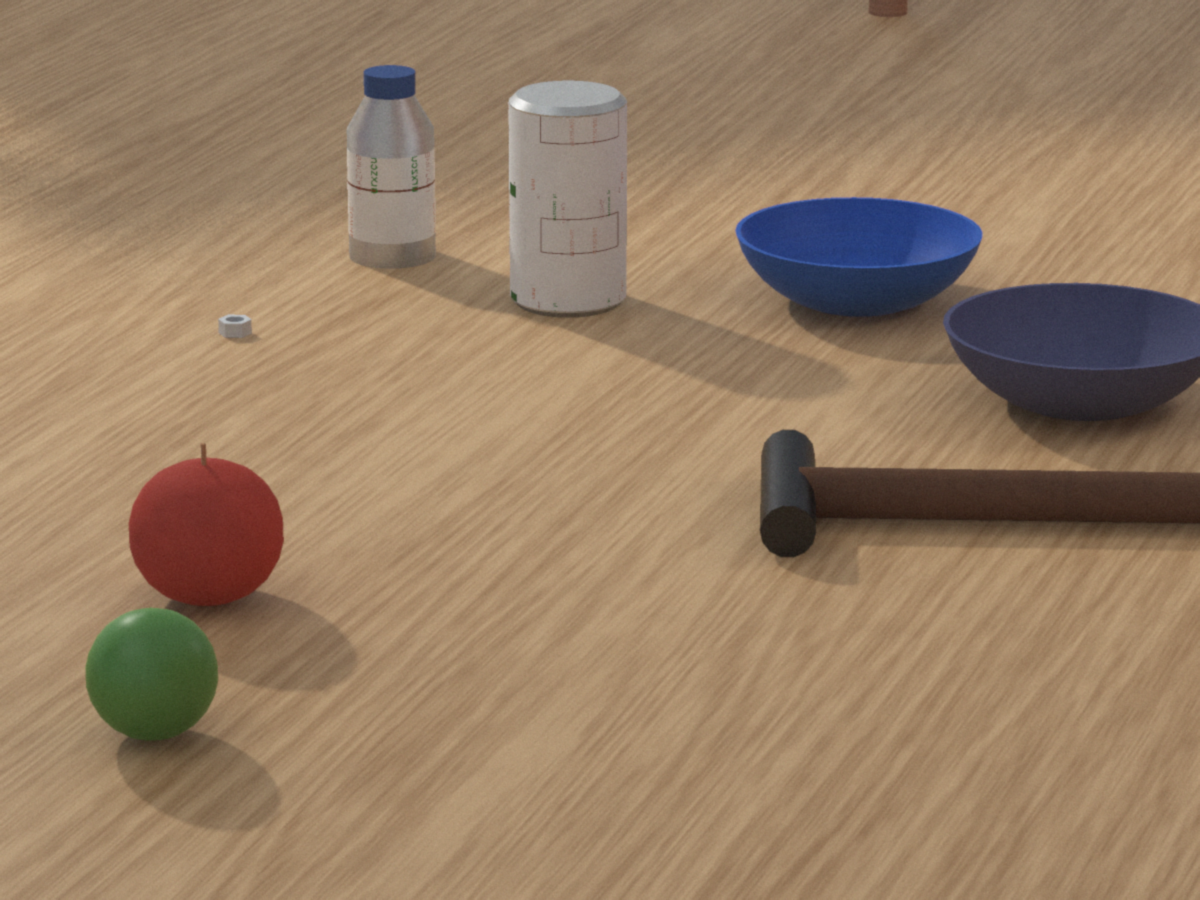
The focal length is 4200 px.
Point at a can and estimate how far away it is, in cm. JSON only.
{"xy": [568, 198], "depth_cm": 233.1}
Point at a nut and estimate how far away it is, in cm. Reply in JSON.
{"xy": [235, 326], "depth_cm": 232.1}
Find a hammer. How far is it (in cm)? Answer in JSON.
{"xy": [953, 494], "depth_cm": 203.7}
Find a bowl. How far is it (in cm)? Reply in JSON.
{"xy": [1079, 340], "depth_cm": 227.0}
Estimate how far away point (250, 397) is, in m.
2.228
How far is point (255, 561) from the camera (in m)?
1.922
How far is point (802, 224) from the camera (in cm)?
243.1
